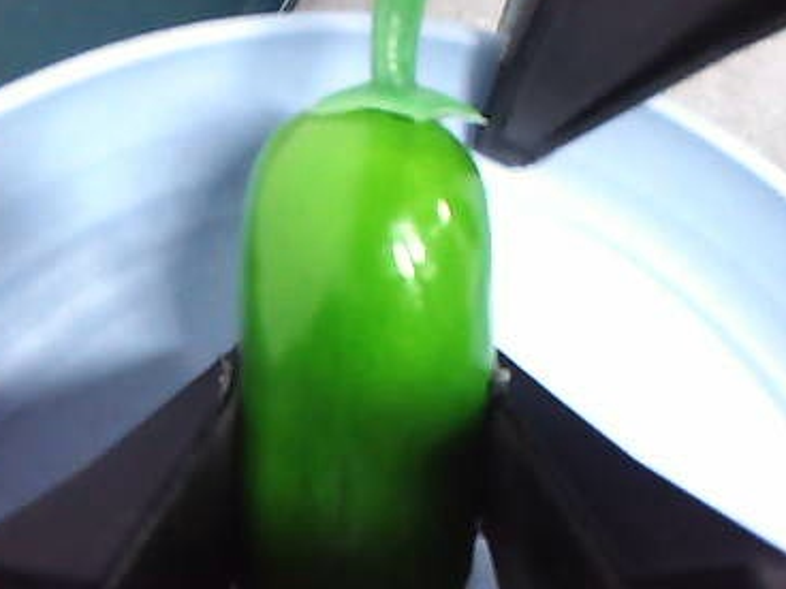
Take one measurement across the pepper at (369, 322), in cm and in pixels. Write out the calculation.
Actual size ~ 2.8 cm
Edge pixels: (244, 319), (488, 325)
Size in the image = sqrt((488 - 244)**2 + (325 - 319)**2) = 244 px
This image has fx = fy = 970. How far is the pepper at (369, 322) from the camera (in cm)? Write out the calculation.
Depth = focal length * actual size / size in the image = 970 * 2.8 / 244 = 11.1 cm
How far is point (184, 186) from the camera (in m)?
0.19
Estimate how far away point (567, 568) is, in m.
0.09
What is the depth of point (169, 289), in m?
0.19
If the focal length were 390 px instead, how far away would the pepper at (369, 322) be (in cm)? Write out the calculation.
Depth = focal length * actual size / size in the image = 390 * 2.8 / 244 = 4.5 cm
